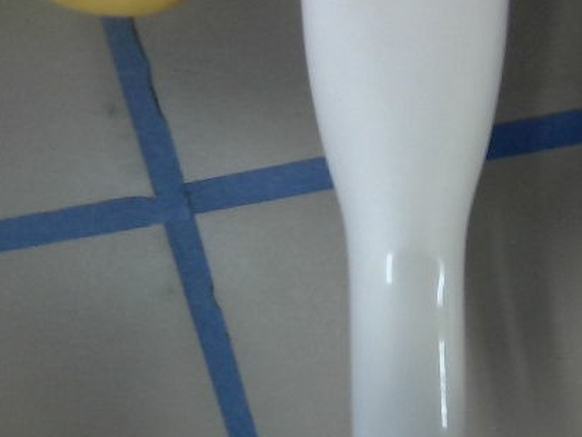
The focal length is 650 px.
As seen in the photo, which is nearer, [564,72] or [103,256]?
[564,72]

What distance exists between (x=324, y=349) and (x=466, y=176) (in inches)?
3.90

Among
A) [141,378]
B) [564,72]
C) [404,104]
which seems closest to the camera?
[404,104]

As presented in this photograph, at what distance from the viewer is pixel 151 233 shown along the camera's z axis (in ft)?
0.66

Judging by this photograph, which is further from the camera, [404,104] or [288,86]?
[288,86]

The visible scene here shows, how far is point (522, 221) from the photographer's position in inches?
7.34

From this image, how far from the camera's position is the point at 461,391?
4.92 inches

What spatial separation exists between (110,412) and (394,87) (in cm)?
15.8

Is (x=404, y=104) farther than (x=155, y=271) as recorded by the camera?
No

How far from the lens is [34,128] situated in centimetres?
19.7

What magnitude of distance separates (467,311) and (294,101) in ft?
0.27

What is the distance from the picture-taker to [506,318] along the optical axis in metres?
0.20

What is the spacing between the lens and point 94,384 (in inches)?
8.64

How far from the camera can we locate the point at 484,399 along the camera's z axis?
20.4 centimetres

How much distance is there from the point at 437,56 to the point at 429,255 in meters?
0.04

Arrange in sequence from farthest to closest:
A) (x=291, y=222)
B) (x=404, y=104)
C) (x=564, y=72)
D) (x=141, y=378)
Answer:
(x=141, y=378)
(x=291, y=222)
(x=564, y=72)
(x=404, y=104)

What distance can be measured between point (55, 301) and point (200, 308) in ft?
0.15

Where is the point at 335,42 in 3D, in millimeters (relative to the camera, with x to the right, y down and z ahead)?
(8, -32, 122)

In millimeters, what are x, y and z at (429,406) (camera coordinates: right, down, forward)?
(26, 36, 121)

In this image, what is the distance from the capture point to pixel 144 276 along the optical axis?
0.21 meters

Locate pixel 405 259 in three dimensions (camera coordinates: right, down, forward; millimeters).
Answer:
(22, 8, 122)

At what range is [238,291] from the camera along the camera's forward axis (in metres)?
0.20

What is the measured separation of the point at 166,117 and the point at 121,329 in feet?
0.23
